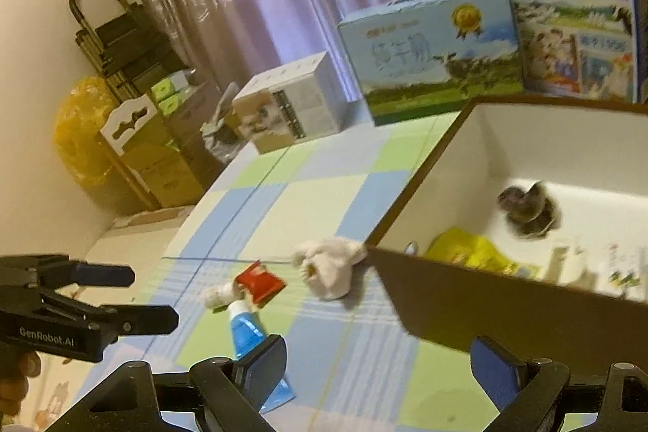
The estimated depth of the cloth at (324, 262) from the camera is 382 millimeters.
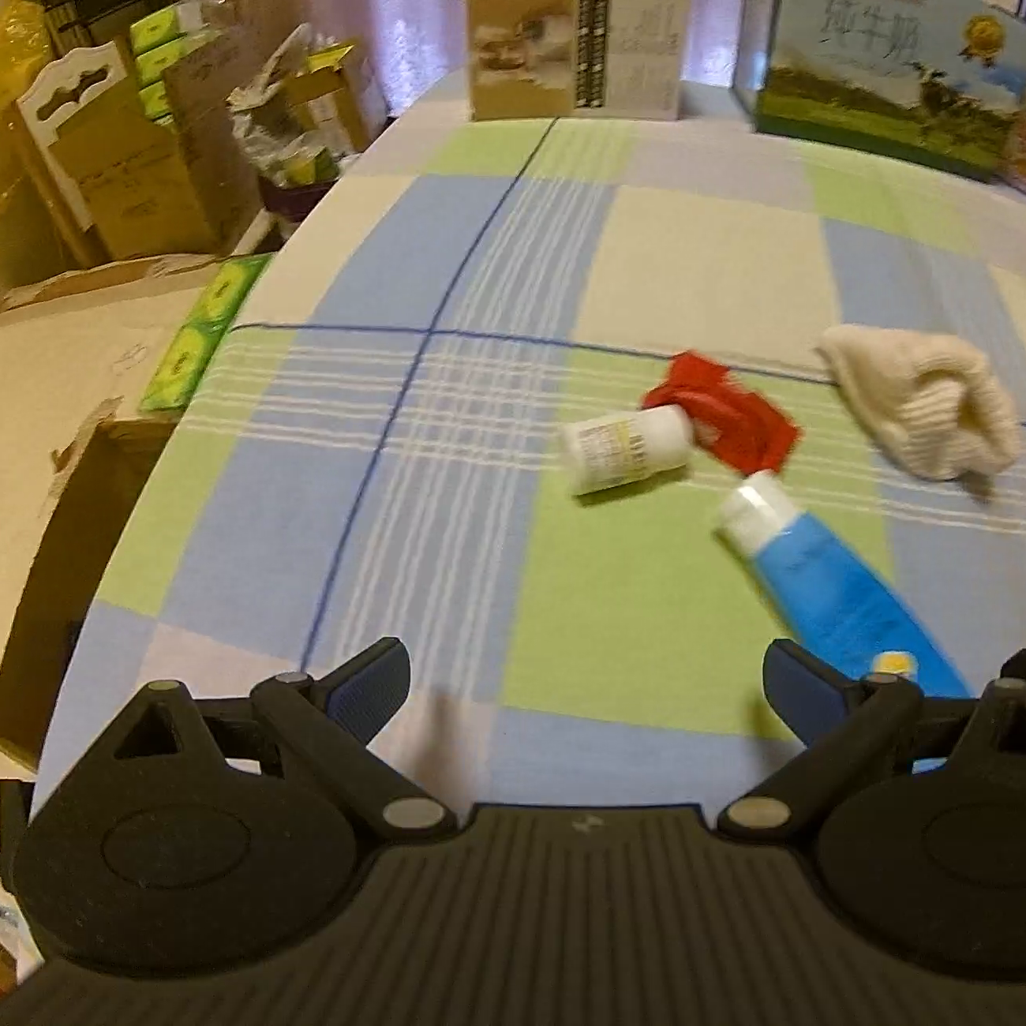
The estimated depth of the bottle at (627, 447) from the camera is 221 millimeters.
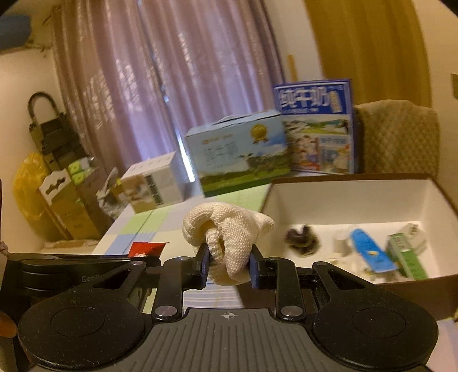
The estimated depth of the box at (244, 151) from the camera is 598 millimeters.
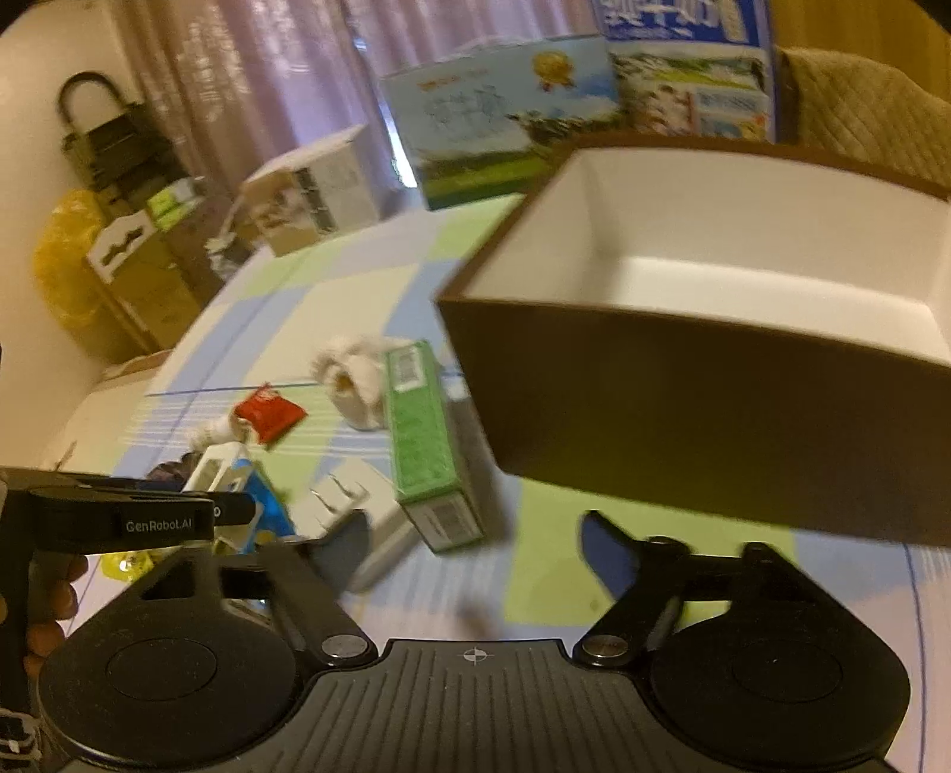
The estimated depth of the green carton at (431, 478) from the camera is 197 millimeters.
